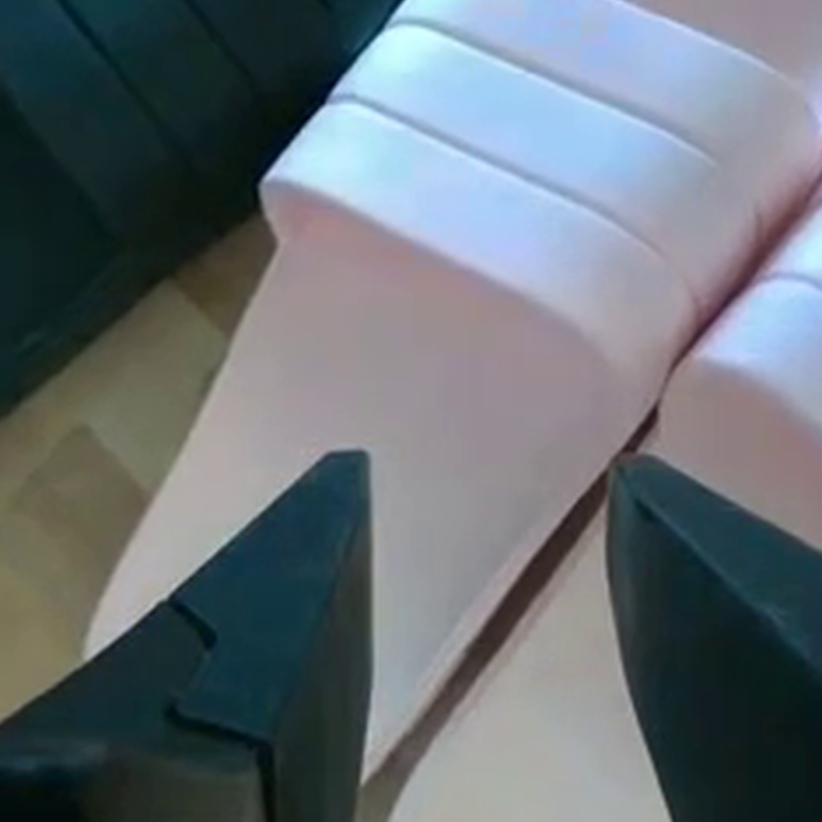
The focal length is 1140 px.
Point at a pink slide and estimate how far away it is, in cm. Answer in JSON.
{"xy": [547, 169], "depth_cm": 22.5}
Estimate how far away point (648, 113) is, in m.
0.226
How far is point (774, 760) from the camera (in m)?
0.072
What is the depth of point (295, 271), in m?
0.260
